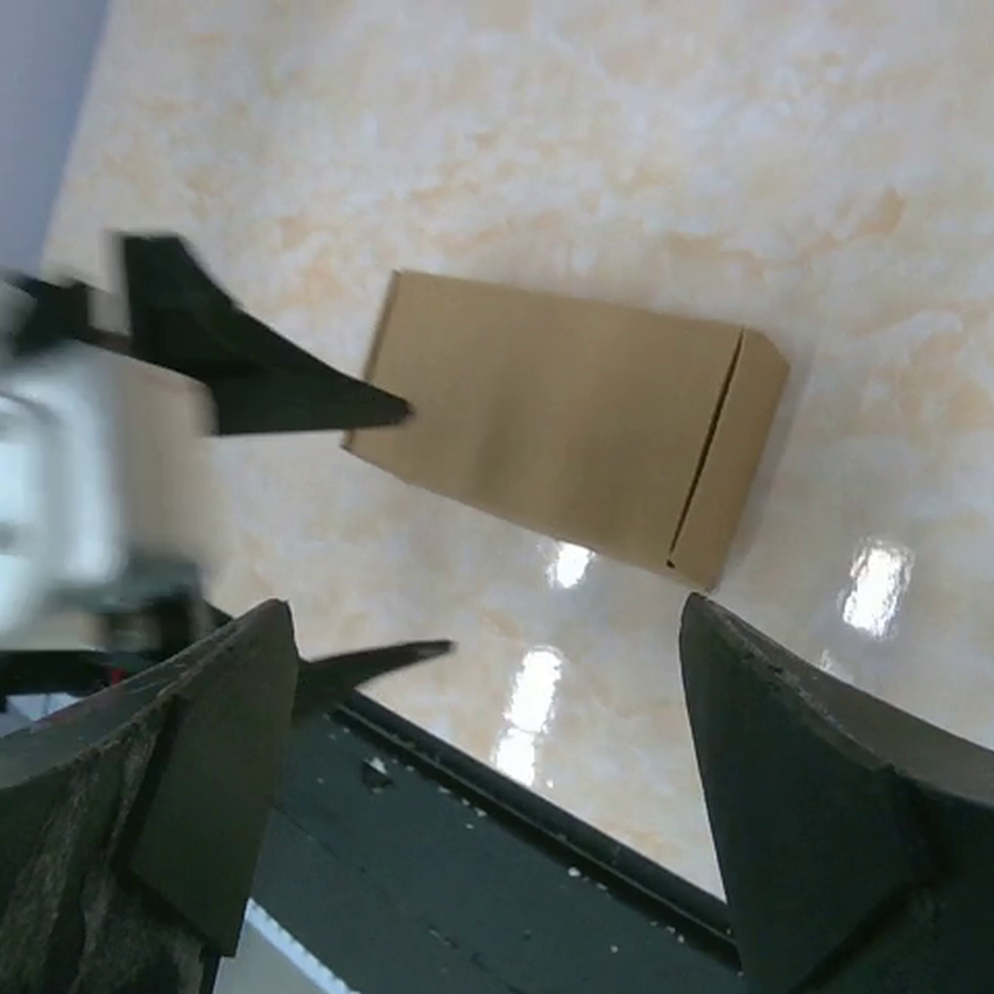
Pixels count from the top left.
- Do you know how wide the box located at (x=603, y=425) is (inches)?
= 3.7
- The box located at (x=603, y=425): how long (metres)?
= 0.181
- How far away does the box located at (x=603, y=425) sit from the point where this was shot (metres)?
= 0.313
